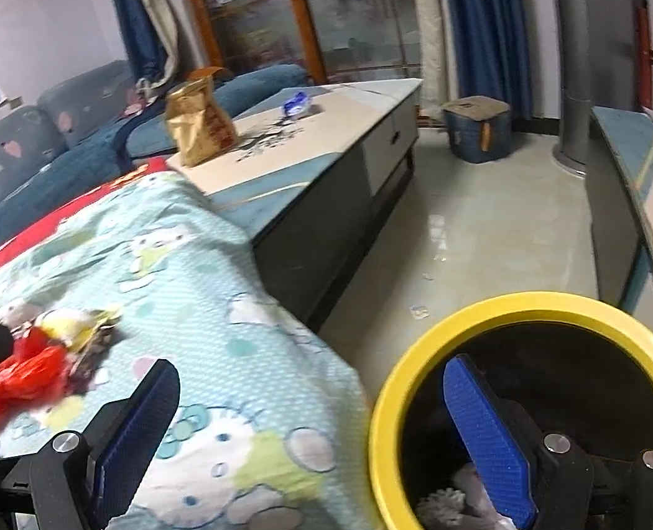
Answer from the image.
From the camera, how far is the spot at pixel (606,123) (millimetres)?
790 millimetres
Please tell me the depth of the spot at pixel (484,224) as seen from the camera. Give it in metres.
1.277 metres
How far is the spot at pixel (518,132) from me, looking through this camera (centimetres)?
181.2 centimetres
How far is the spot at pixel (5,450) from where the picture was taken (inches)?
8.4 inches
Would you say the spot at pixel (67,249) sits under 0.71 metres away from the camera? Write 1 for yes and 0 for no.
1
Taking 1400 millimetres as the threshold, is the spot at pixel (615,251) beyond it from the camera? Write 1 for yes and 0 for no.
0
